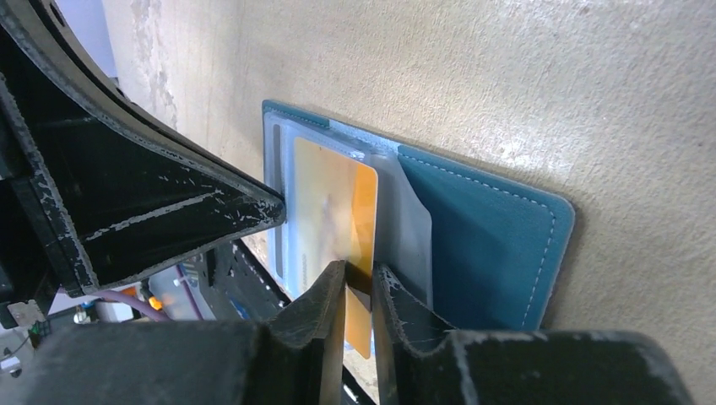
Looking at the table seen at (548, 84) and the open holder seen at (490, 245), what sits nearer the lens is the table.
The picture puts point (461, 163) at a depth of 10.9 cm.
Measured from the camera, the closer of point (212, 304) and point (20, 128) is point (20, 128).
The distance between the lens and point (670, 121) is 7.1 cm.
Point (389, 123) appears at a camera distance of 12.9 cm.
